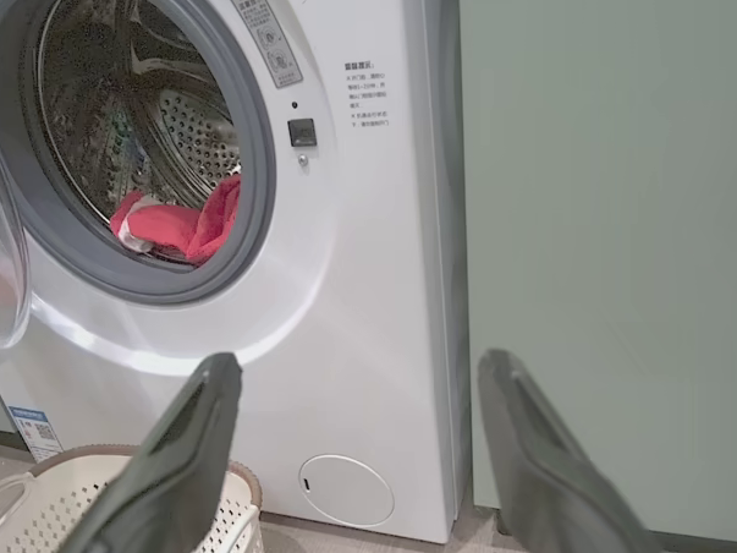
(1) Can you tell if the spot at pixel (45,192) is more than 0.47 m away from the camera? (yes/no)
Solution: Yes.
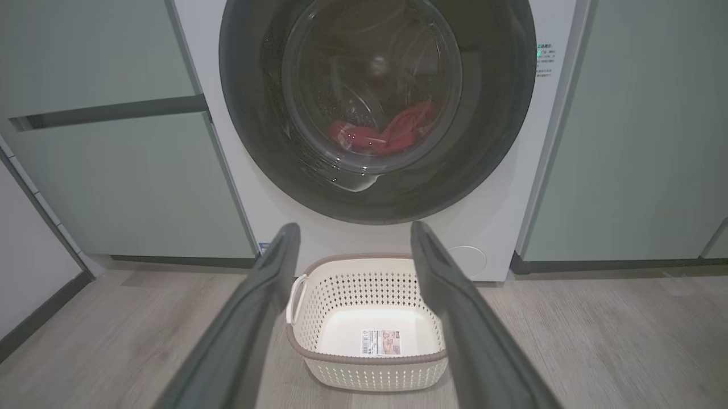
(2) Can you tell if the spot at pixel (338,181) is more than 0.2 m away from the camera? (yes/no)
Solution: Yes.
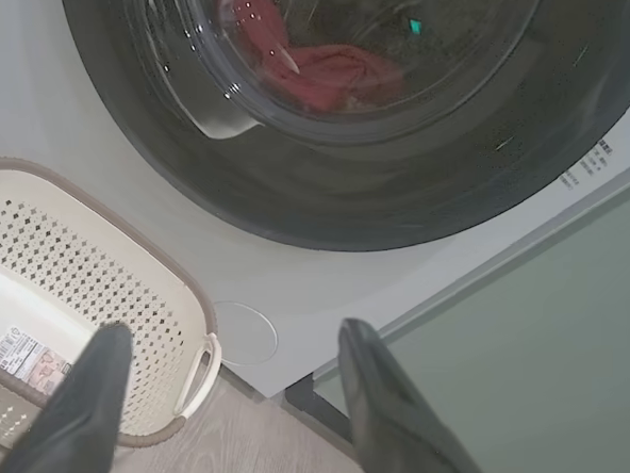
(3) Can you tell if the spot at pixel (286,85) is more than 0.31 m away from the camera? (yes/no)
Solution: Yes.
